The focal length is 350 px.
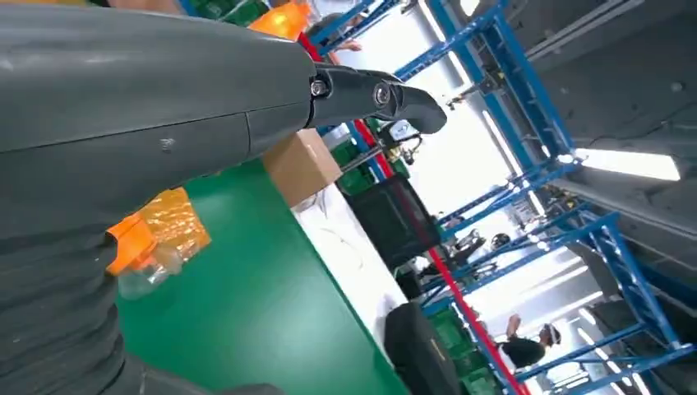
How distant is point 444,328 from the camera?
2280 millimetres

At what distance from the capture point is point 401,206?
173.8 centimetres

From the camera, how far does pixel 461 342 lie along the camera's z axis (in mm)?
2269
